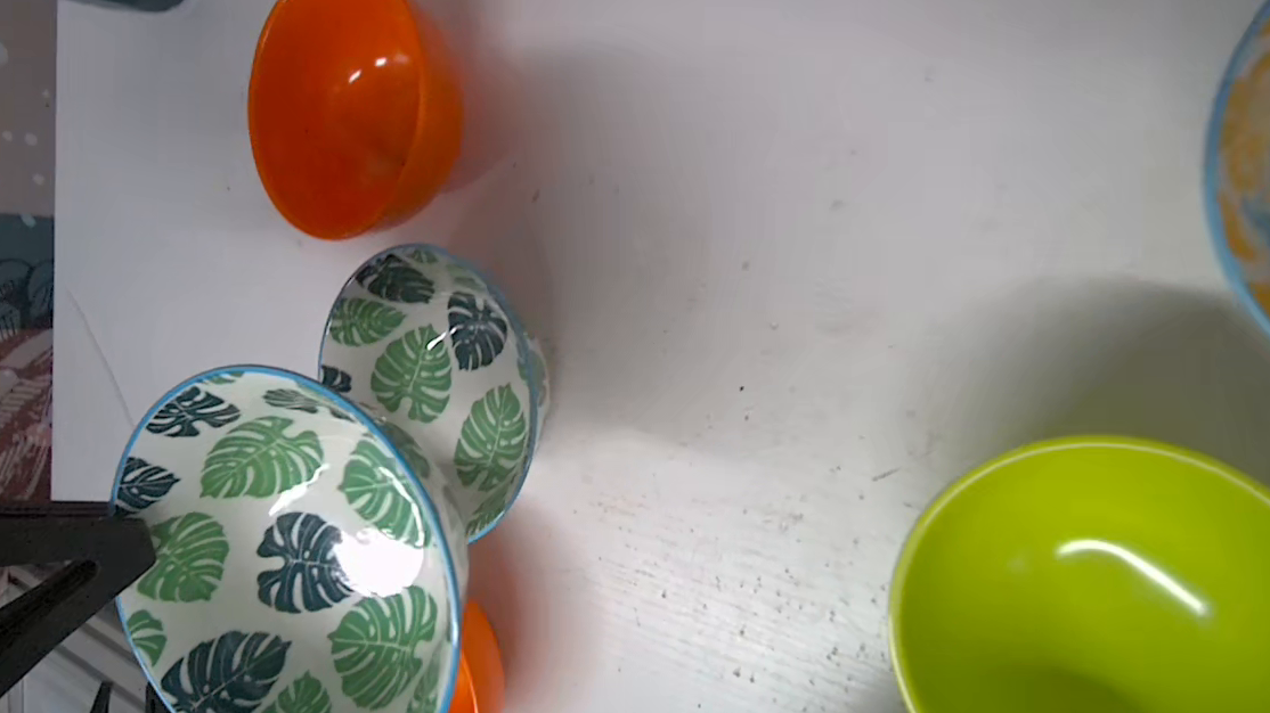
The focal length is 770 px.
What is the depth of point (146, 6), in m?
0.451
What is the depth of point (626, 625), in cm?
33.7
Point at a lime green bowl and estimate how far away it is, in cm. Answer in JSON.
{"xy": [1139, 648], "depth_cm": 23.6}
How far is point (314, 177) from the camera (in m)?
0.353
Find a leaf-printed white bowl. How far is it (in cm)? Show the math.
Location: (432, 354)
Edges: (353, 275), (531, 463)
Size in the image = sqrt((531 - 353)**2 + (463 - 275)**2) = 259 px
Actual size ~ 9.6 cm
Depth = focal length * actual size / size in the image = 770 * 9.6 / 259 = 28.5 cm
